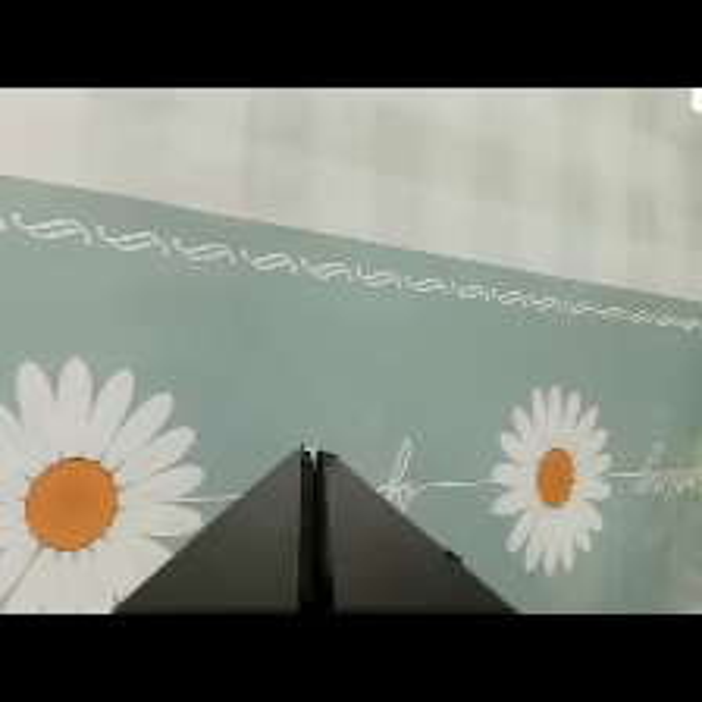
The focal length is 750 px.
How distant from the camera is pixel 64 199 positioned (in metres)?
0.31

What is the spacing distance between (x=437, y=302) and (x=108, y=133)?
7.85 inches

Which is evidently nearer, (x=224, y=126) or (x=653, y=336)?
(x=224, y=126)

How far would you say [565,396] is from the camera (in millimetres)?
491

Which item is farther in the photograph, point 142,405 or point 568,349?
point 568,349

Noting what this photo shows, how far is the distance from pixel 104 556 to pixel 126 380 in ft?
0.24

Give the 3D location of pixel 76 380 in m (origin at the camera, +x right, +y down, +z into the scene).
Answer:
(-0.104, 0.007, 0.312)

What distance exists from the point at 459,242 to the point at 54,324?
235 millimetres

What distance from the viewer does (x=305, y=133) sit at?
377 millimetres

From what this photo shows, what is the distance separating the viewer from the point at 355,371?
0.40 m

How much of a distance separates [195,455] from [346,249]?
0.13 meters

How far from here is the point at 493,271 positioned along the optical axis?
1.488 ft

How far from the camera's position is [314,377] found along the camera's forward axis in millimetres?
380

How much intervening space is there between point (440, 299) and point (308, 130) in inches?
4.74

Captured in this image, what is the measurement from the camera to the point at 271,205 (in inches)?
14.40

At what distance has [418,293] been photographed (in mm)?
420

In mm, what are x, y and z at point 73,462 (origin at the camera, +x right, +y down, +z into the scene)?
(-105, 41, 311)

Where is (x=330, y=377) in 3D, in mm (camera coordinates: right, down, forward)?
(2, 7, 385)

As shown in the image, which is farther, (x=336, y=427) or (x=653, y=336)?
(x=653, y=336)

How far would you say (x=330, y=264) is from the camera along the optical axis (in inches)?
15.21

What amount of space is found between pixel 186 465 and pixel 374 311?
0.430 feet
